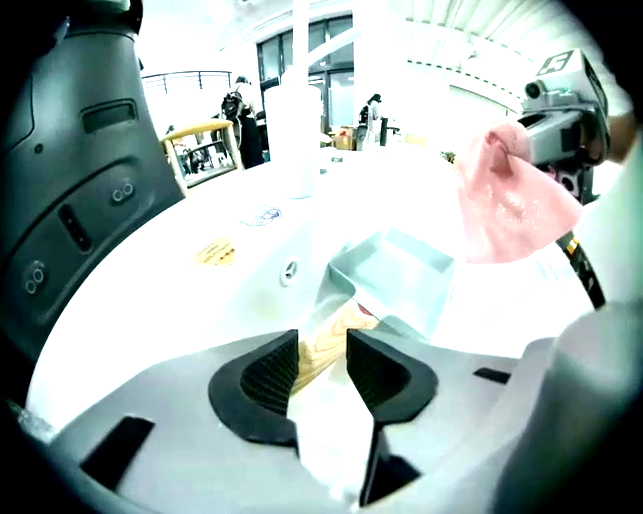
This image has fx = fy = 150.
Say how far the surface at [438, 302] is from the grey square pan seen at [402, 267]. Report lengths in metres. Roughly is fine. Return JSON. {"result_m": 0.09}
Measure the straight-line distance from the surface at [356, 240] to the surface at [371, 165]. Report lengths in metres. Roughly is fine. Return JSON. {"result_m": 0.17}
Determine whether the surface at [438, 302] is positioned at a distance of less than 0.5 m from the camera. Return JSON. {"result": true}
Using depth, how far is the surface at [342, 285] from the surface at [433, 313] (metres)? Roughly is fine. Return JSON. {"result_m": 0.14}
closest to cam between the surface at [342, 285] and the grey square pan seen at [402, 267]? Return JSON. {"result": "surface at [342, 285]"}
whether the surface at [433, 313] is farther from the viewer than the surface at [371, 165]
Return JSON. {"result": false}
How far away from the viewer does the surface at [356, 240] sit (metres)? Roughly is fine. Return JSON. {"result_m": 0.32}
